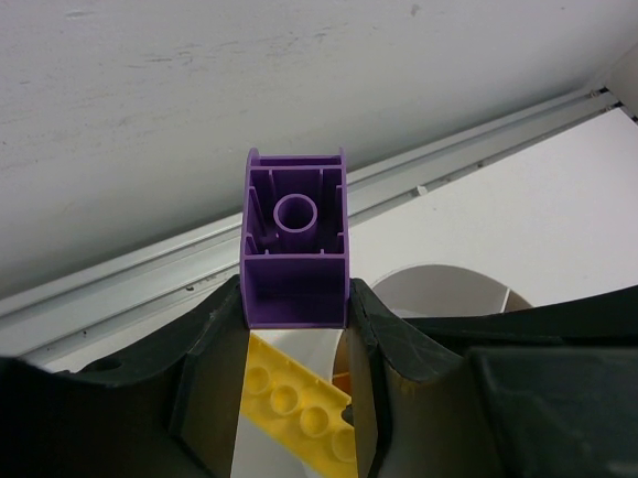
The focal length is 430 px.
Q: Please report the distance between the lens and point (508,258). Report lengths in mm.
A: Roughly 389 millimeters from the viewpoint.
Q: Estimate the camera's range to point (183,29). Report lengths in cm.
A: It's roughly 21.1 centimeters from the lens.
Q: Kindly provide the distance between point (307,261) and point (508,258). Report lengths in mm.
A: Best guess: 318 millimeters.
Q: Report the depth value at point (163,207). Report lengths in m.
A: Close to 0.321 meters.
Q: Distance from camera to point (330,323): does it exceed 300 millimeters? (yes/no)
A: No
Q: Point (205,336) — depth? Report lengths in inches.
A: Depth: 3.7 inches.
